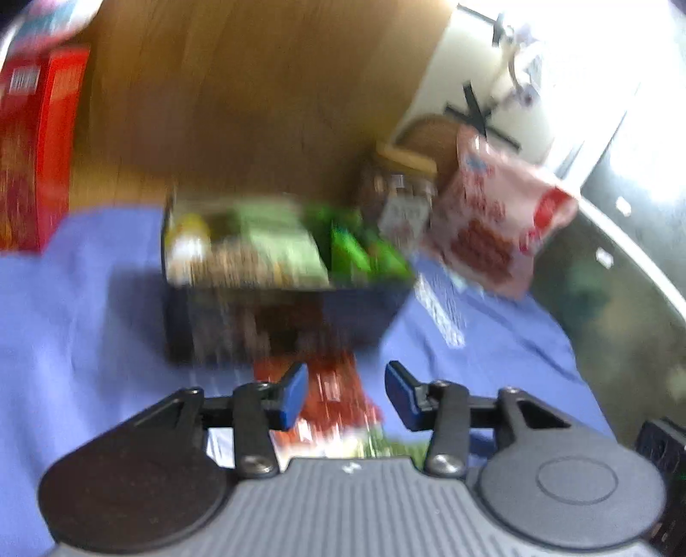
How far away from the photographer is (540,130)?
495 millimetres

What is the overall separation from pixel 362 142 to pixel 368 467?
41.5 centimetres

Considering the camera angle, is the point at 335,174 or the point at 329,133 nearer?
the point at 329,133

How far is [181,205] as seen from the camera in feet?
0.78

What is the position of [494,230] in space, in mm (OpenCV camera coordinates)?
(218, -98, 445)

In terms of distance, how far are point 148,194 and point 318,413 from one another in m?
0.33

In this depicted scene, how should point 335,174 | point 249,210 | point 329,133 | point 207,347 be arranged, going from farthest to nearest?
point 335,174
point 329,133
point 249,210
point 207,347

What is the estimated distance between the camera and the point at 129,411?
0.15 metres

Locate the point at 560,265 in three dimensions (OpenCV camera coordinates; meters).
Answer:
(0.433, -0.060, 0.560)

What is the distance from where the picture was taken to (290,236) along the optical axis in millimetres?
310

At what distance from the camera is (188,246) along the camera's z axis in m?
0.24

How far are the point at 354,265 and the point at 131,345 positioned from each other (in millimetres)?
202

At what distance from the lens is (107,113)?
234 millimetres

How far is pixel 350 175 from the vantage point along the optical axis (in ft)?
1.42

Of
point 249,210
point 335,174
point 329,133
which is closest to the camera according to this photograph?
point 249,210

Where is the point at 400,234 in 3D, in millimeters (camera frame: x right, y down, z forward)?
(64, -79, 409)

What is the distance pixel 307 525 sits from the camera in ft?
0.15

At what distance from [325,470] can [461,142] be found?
19.67 inches

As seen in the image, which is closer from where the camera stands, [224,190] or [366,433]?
[366,433]

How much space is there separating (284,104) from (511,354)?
0.43 meters

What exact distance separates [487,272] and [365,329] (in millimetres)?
298

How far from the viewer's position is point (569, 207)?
16.43 inches

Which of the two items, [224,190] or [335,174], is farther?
[335,174]
